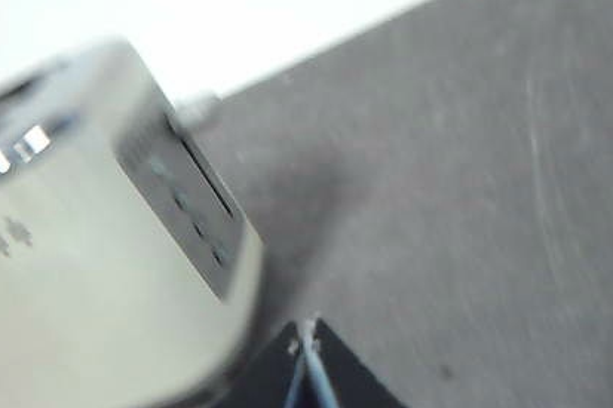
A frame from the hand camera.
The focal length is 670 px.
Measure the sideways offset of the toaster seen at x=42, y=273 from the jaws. Close to 13.2 centimeters to the left.
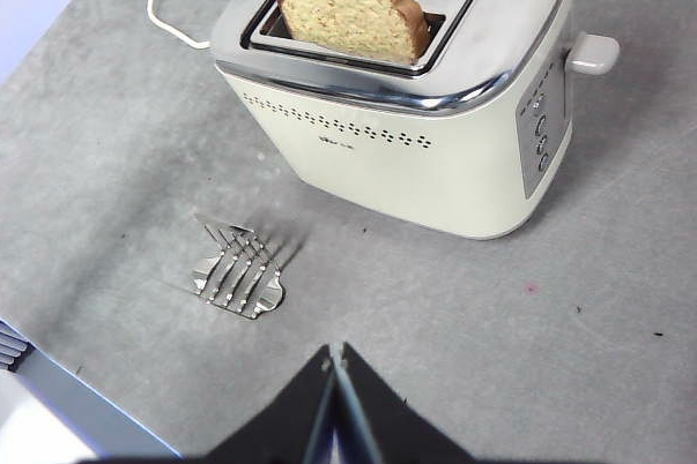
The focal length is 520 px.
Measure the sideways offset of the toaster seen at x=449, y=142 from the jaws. Close to 7.0 centimeters to the right.
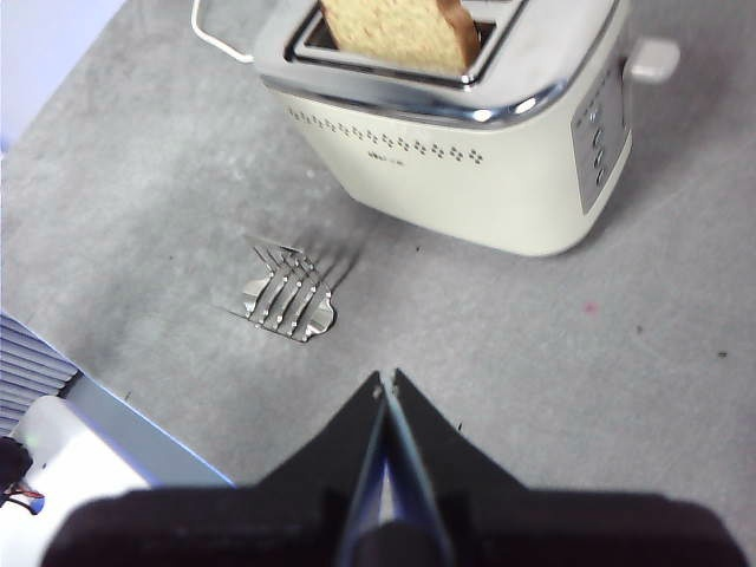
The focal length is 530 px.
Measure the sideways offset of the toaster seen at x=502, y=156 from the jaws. Close to 6.9 centimeters to the right.
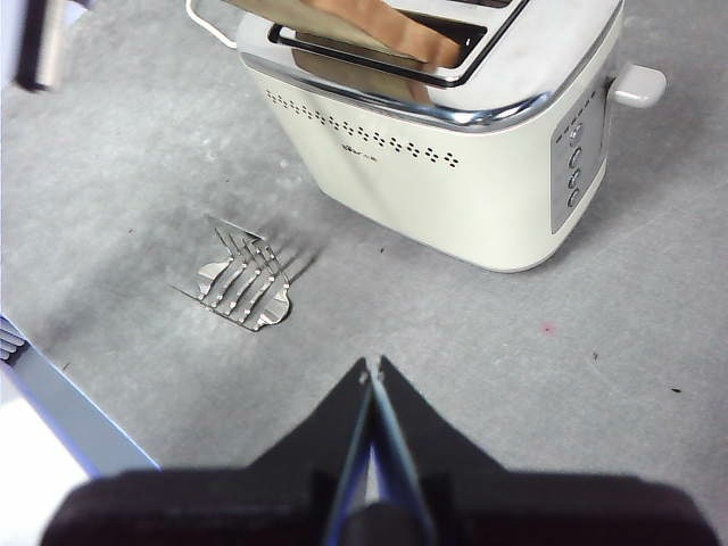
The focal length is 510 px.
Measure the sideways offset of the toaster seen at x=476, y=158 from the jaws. Close to 5.9 centimeters to the right.
